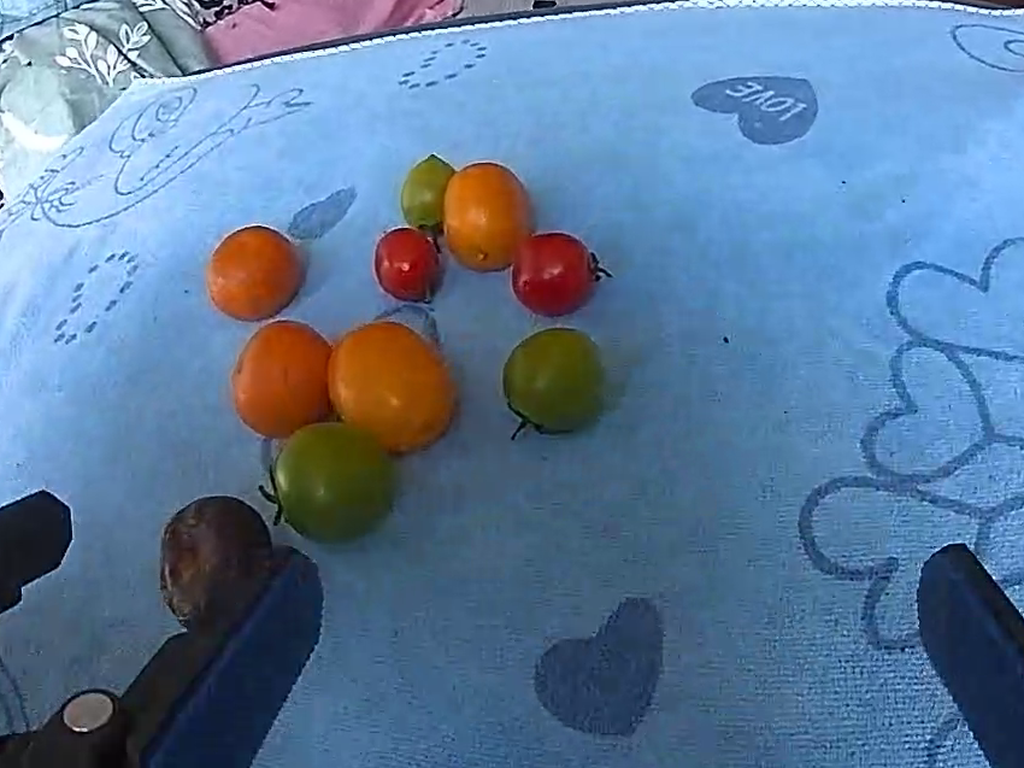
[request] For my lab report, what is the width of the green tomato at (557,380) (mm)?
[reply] 30
